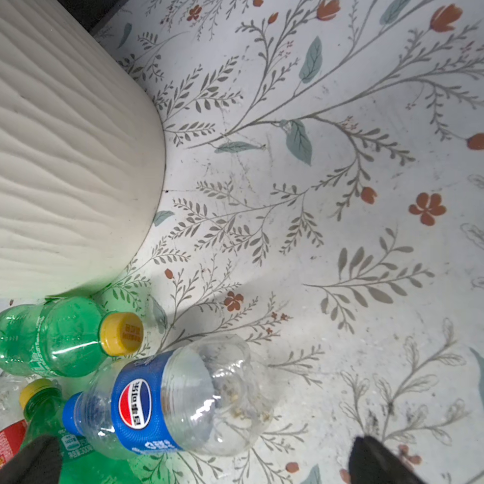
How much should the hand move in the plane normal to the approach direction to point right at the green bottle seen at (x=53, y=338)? left: 112 mm, down: 71 mm
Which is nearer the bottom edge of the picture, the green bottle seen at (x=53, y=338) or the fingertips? the fingertips
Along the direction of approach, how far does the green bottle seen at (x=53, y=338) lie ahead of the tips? around 139 mm
